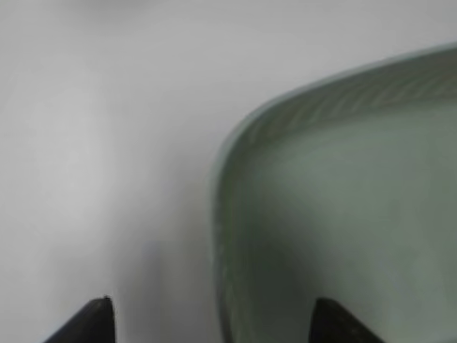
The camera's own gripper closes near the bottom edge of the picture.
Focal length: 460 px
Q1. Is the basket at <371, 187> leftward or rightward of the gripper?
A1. For the basket at <371, 187>, it's right.

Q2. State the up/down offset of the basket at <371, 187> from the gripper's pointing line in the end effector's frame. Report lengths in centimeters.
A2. Target offset 0.5 cm up.

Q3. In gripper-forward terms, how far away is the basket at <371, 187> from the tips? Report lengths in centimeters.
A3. 11.6 cm ahead.

